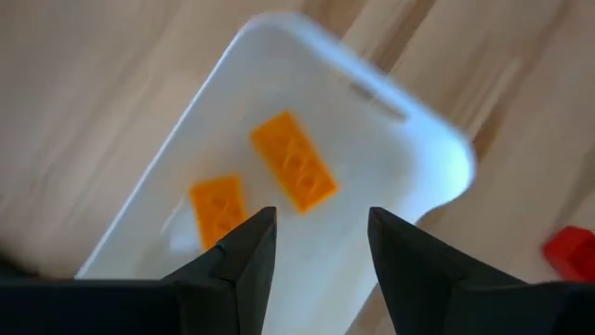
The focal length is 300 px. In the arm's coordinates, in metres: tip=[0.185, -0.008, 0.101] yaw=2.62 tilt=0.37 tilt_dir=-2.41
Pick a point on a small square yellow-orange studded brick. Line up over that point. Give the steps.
Small square yellow-orange studded brick: at (282, 142)
Where the gripper would land: (298, 198)
Gap right in the image ≈ -0.011 m
Gap up in the image ≈ 0.037 m
Image right, in the arm's axes = (cos(yaw), sin(yaw)) = (cos(2.62), sin(2.62)) = (-0.867, 0.498)
Image up, in the arm's axes = (-sin(yaw), cos(yaw)) = (-0.498, -0.867)
Move = gap right × image right + gap up × image up = -0.011 × (-0.867, 0.498) + 0.037 × (-0.498, -0.867) = (-0.009, -0.038) m
Target = tip + move = (0.185, -0.008) + (-0.009, -0.038) = (0.176, -0.046) m
Distance to move = √((-0.009)² + (-0.038)²) = 0.039 m
Lined up before moving (within 0.02 m)? 0.039 ≥ 0.02, so no
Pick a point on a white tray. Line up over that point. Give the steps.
White tray: at (397, 159)
Where the gripper would land: (298, 198)
Gap right in the image ≈ 0.080 m
Gap up in the image ≈ 0.027 m
Image right, in the arm's axes = (cos(yaw), sin(yaw)) = (cos(2.62), sin(2.62)) = (-0.867, 0.498)
Image up, in the arm's axes = (-sin(yaw), cos(yaw)) = (-0.498, -0.867)
Move = gap right × image right + gap up × image up = 0.080 × (-0.867, 0.498) + 0.027 × (-0.498, -0.867) = (-0.083, 0.016) m
Target = tip + move = (0.185, -0.008) + (-0.083, 0.016) = (0.102, 0.008) m
Distance to move = √((-0.083)² + 0.016²) = 0.085 m
Lined up before moving (within 0.02 m)? 0.085 ≥ 0.02, so no
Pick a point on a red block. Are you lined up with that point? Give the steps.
Red block: at (569, 250)
Where the gripper would land: (298, 198)
Gap right in the image ≈ 0.218 m
Gap up in the image ≈ -0.046 m
Image right, in the arm's axes = (cos(yaw), sin(yaw)) = (cos(2.62), sin(2.62)) = (-0.867, 0.498)
Image up, in the arm's axes = (-sin(yaw), cos(yaw)) = (-0.498, -0.867)
Move = gap right × image right + gap up × image up = 0.218 × (-0.867, 0.498) + (-0.046) × (-0.498, -0.867) = (-0.166, 0.148) m
Target = tip + move = (0.185, -0.008) + (-0.166, 0.148) = (0.019, 0.140) m
Distance to move = √((-0.166)² + 0.148²) = 0.222 m
Lined up (within 0.02 m)? 0.222 ≥ 0.02, so no
